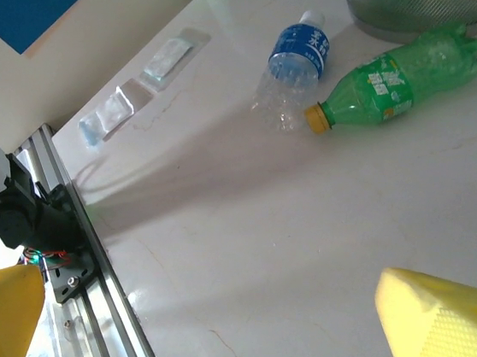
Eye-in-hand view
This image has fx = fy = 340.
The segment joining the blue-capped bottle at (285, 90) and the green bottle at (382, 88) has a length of 0.111 m.
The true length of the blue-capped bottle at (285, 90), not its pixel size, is 0.156 m.
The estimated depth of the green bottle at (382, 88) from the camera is 0.310 m.
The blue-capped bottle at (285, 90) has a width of 0.062 m.
